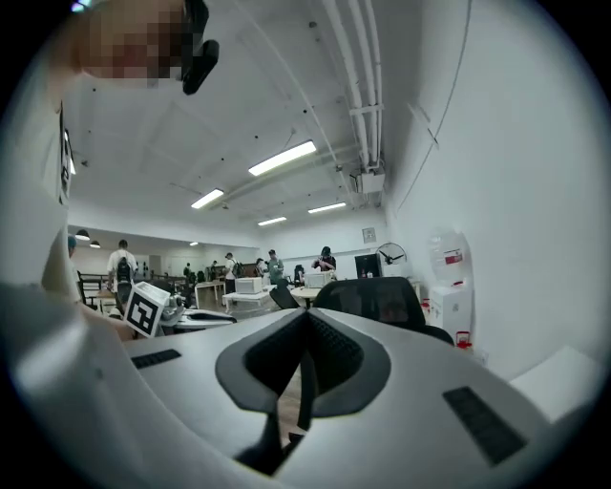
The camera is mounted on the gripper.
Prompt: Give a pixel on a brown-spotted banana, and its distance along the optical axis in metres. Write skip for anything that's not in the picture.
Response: skip

